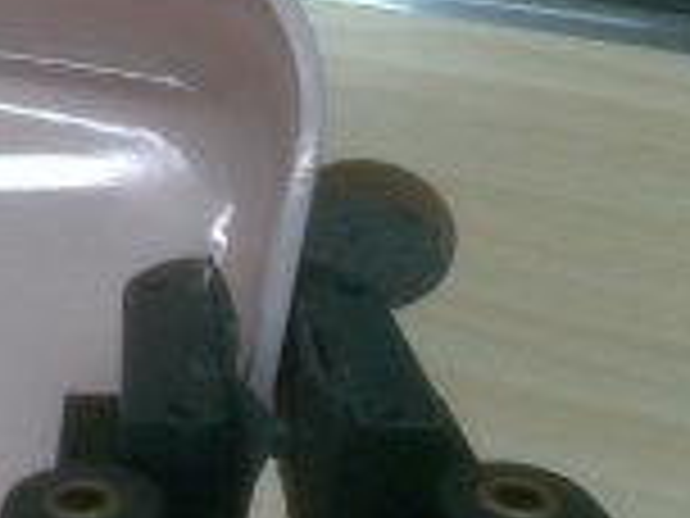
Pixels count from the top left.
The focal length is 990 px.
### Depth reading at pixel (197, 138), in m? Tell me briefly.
Roughly 0.169 meters from the viewpoint.

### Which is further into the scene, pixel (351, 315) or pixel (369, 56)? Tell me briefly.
It would be pixel (369, 56).

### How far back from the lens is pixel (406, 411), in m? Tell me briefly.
Approximately 0.081 meters.

